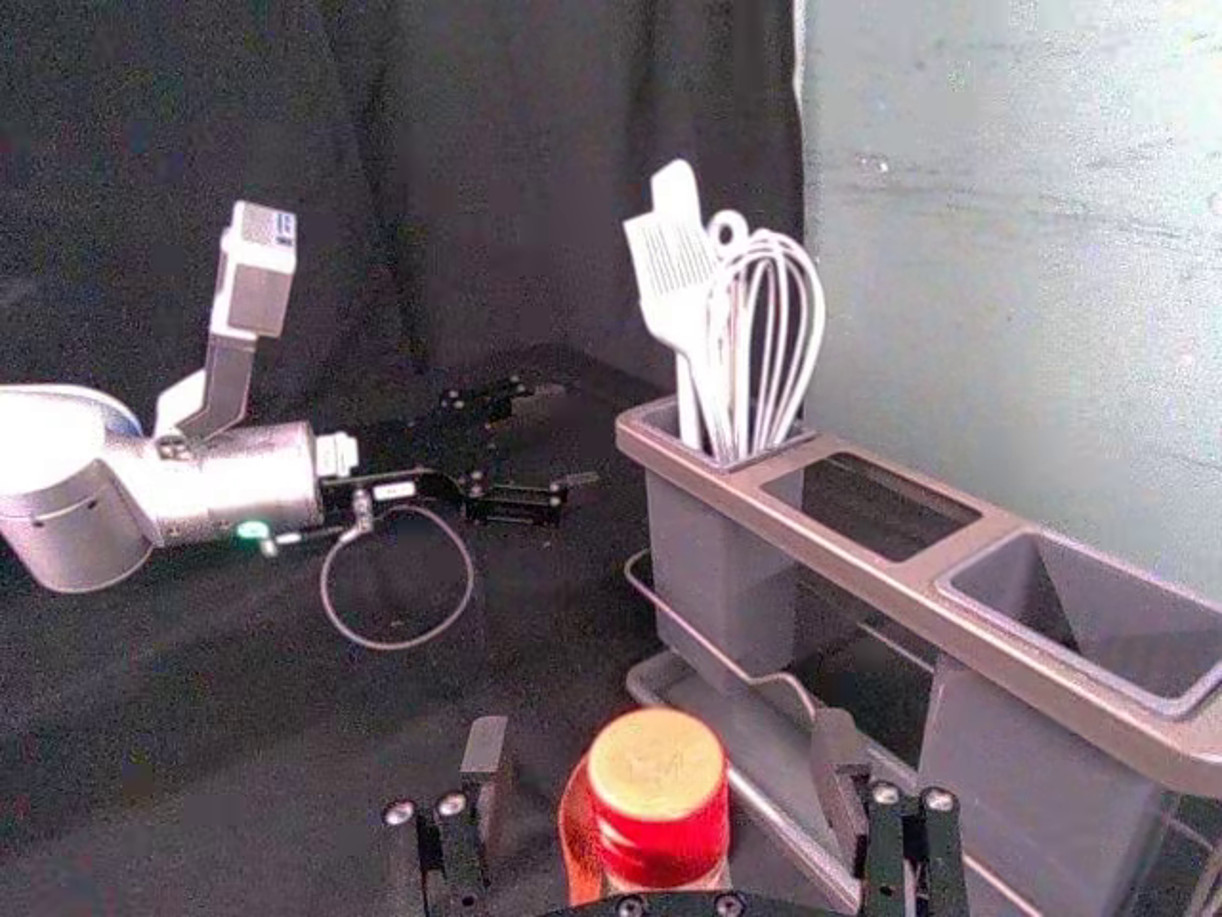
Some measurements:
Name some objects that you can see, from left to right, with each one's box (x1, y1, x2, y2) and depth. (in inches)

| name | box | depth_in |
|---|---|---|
| gray utensil holder rack | [617, 399, 1222, 917] | 7.0 |
| white spatula | [624, 212, 731, 460] | 11.6 |
| white spatula | [651, 159, 703, 449] | 12.5 |

